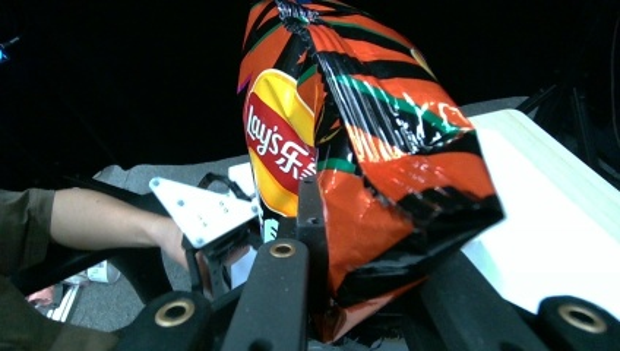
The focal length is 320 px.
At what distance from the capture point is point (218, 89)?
1.16 m

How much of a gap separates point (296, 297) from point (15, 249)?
53.3 cm

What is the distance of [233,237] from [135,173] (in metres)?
1.54

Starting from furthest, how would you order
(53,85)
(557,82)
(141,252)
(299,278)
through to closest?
(557,82)
(53,85)
(141,252)
(299,278)

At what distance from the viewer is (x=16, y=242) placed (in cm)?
41.6

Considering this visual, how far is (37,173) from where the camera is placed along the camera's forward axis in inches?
45.82

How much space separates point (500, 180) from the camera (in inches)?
19.87

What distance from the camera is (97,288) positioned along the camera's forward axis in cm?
121.5

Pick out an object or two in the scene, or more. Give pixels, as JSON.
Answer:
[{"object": "bag", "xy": [380, 146]}]

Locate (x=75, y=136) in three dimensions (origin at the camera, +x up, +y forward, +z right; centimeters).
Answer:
(15.5, 126.4, -93.9)

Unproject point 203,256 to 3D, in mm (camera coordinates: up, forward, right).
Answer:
(-73, 286, -95)

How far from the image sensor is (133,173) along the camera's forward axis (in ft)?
5.25

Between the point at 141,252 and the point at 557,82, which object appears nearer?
the point at 141,252

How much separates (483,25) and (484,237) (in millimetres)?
1015

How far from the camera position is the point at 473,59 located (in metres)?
1.22

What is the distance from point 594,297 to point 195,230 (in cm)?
44.6

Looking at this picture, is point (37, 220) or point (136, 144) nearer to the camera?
point (37, 220)

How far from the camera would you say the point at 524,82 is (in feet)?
4.34
